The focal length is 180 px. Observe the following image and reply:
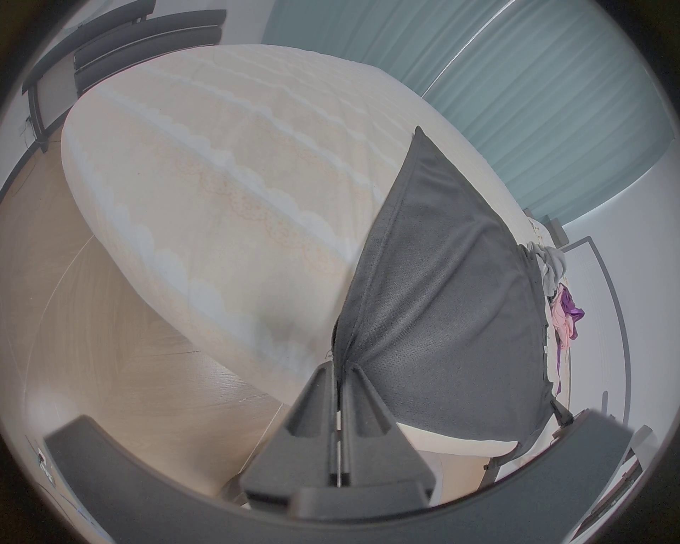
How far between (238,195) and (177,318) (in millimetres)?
86

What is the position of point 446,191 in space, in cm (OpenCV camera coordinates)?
(15.0, -11.3, 22.3)

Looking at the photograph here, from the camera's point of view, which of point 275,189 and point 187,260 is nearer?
point 187,260

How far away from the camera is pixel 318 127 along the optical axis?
0.166 meters

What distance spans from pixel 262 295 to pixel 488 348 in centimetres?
23.4

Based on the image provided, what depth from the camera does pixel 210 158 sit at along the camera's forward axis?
0.101m

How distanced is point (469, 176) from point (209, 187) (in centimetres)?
53.9

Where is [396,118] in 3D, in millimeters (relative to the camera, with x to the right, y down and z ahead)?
(117, -311, 296)

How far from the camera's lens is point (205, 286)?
8.4cm

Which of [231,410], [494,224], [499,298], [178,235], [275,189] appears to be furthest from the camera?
[231,410]

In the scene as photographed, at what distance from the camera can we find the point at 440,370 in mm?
129

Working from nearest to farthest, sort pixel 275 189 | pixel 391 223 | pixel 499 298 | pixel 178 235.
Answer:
pixel 178 235 → pixel 275 189 → pixel 391 223 → pixel 499 298

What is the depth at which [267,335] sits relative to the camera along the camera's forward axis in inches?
3.58

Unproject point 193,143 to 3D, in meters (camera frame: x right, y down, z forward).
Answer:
(-0.110, -0.097, 0.098)

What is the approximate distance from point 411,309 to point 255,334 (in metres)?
0.105

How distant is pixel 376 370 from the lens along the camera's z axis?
107mm

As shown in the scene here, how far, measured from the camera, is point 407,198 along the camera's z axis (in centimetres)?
17.5

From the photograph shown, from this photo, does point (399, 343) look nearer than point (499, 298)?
Yes

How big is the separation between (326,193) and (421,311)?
0.385 feet

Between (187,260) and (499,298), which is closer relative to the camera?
(187,260)

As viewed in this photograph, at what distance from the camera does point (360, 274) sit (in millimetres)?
120

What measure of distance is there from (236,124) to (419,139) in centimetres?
29.6

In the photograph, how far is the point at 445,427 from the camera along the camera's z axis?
4.67 inches
